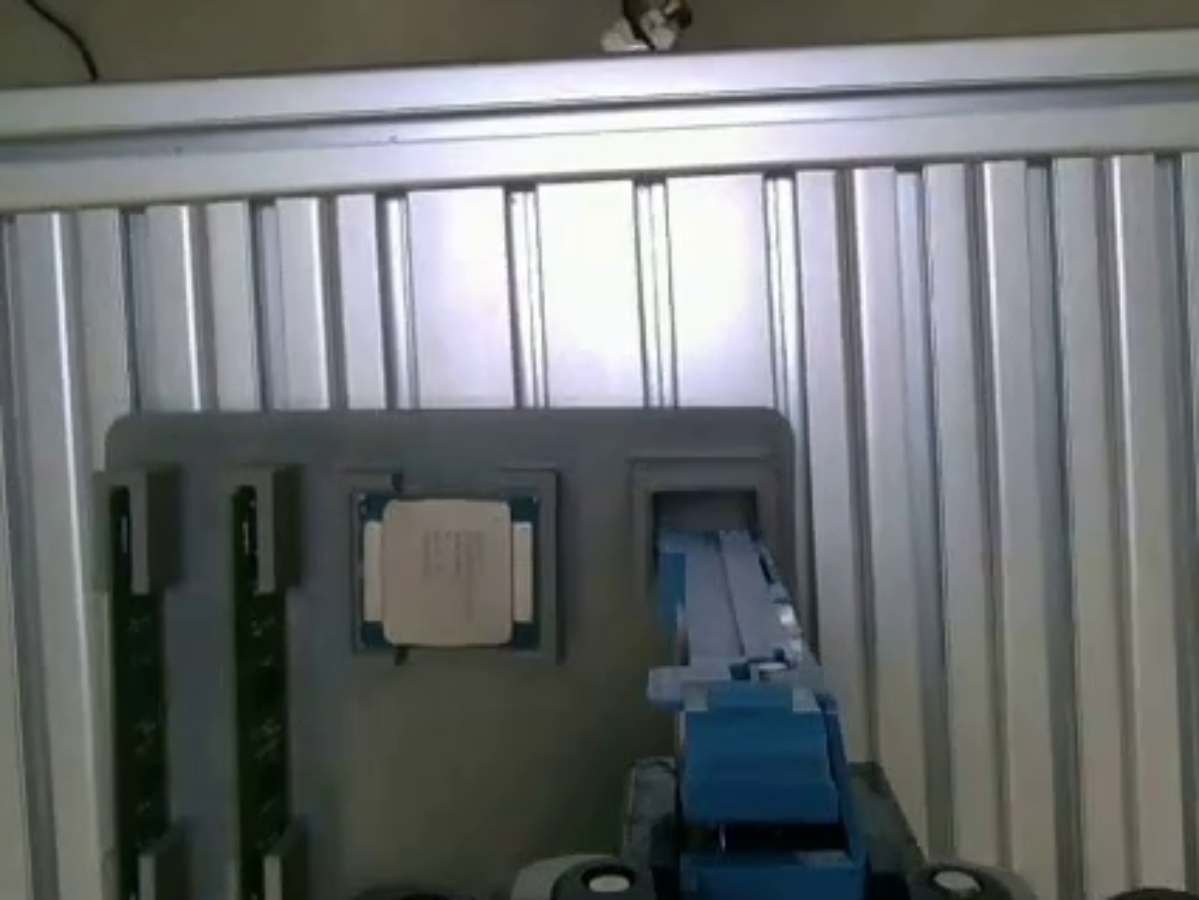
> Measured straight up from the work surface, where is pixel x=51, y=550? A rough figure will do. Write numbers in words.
zero inches
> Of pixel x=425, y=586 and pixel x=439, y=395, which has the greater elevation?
pixel x=425, y=586
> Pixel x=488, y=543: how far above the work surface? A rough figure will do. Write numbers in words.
one inch
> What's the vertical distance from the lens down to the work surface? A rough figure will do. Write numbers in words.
thirteen inches
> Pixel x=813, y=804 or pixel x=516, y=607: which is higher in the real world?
pixel x=813, y=804
